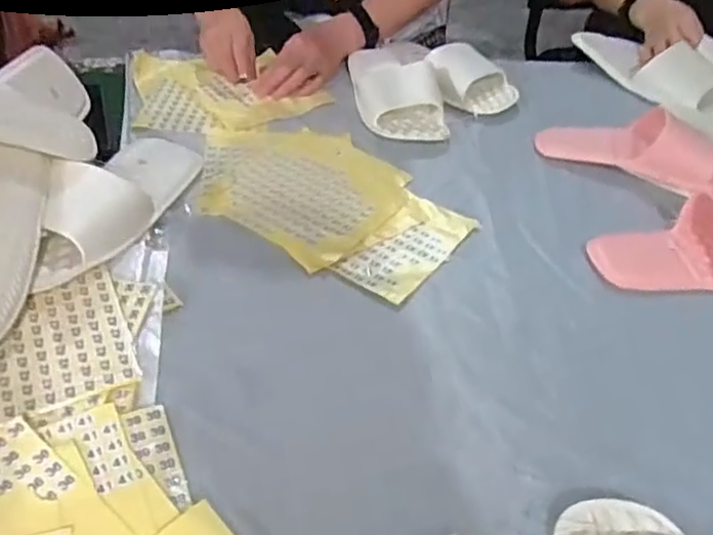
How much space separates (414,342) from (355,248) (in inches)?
4.98

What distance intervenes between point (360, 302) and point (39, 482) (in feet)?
0.959

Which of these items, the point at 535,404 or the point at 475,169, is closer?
the point at 535,404

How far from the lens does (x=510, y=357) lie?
0.580 m

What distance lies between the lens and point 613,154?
2.635ft

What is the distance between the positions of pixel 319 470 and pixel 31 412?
0.699ft

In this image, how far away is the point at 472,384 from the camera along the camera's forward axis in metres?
0.550

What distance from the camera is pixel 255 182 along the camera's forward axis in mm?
740

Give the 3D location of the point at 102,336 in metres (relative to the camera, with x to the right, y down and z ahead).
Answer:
(-0.202, 0.055, 0.542)

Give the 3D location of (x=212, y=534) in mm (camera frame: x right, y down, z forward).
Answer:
(-91, 168, 428)

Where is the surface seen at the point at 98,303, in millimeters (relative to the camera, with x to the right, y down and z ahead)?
(-214, 30, 565)

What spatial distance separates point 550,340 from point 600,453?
112 millimetres

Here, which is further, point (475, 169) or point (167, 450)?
point (475, 169)

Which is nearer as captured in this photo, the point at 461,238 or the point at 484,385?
the point at 484,385

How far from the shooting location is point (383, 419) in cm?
53.8

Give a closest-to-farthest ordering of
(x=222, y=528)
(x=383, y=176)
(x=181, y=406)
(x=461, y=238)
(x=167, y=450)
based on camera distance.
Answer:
(x=222, y=528) → (x=167, y=450) → (x=181, y=406) → (x=461, y=238) → (x=383, y=176)

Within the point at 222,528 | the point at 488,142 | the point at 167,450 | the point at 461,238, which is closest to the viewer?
the point at 222,528

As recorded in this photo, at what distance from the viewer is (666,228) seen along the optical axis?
2.376 feet

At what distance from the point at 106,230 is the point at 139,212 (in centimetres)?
4.0

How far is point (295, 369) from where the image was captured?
0.575 m

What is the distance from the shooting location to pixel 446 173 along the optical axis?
0.782m

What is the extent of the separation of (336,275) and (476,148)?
299 millimetres

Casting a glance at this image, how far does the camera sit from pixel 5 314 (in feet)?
1.693
